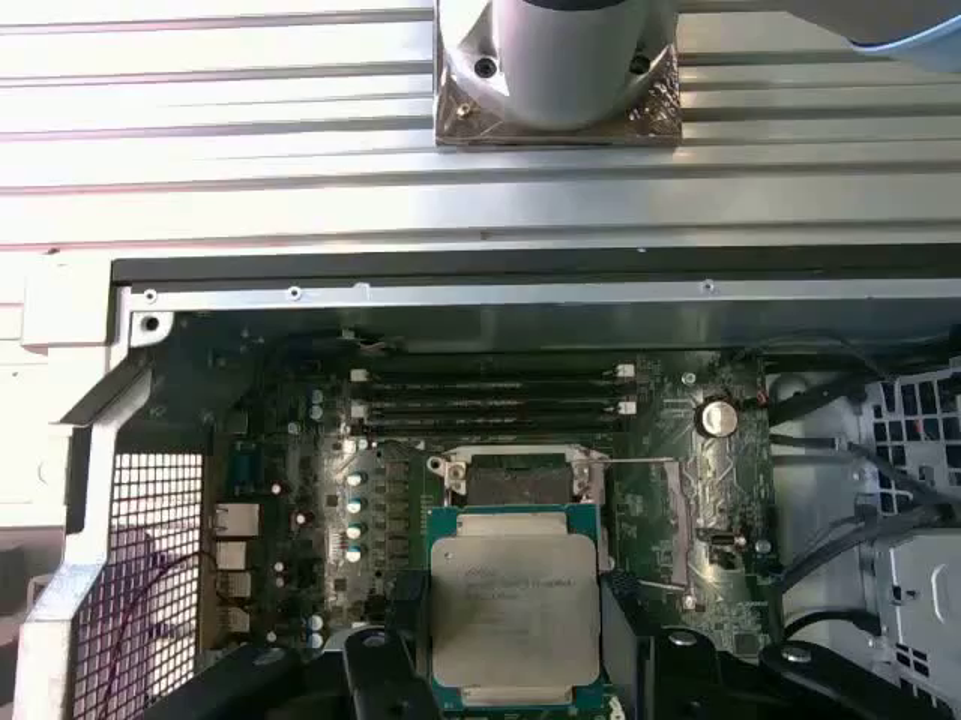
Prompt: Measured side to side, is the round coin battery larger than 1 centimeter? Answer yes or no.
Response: Yes.

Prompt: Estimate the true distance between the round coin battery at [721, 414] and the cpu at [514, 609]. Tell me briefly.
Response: Close to 22.5 centimeters.

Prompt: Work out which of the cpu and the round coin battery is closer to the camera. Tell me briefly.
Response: The cpu is closer to the camera.

